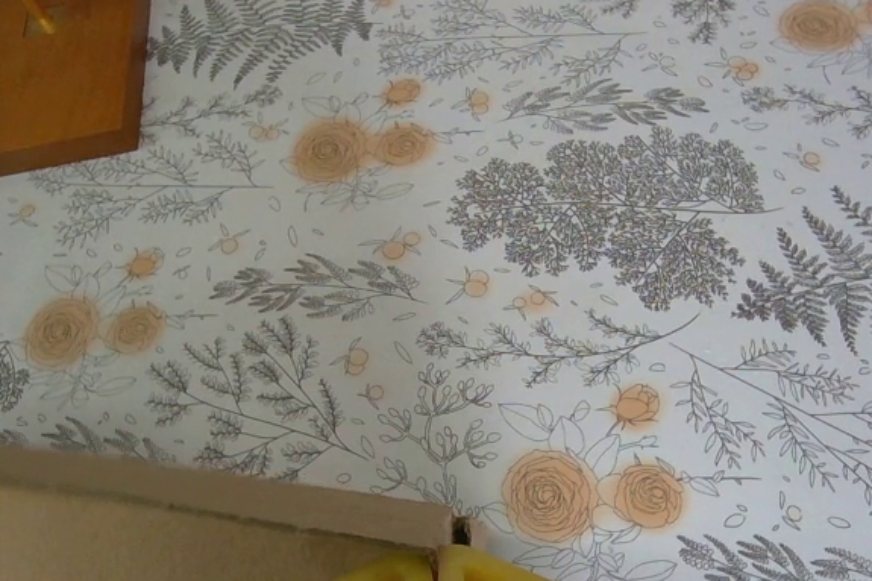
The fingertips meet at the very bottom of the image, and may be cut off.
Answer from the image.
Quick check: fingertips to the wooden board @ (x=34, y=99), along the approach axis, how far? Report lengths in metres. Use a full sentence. Along the tool axis, the wooden board @ (x=34, y=99) sits beyond the tool tip by 0.315 metres.
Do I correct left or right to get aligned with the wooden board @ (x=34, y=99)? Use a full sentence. Relative to the end effector, the wooden board @ (x=34, y=99) falls on the left.
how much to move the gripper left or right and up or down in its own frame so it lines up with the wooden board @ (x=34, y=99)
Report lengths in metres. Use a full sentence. The in-plane displacement from the gripper axis to the wooden board @ (x=34, y=99) amounts to 0.235 metres to the left and 0.061 metres up.
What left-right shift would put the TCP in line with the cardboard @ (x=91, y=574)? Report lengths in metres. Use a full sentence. Measured sideways from the fingers, the position of the cardboard @ (x=91, y=574) is 0.069 metres to the left.
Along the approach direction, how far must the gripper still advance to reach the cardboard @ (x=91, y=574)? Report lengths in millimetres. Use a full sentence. The gripper's remaining advance to be level with the cardboard @ (x=91, y=574) is 19 millimetres.
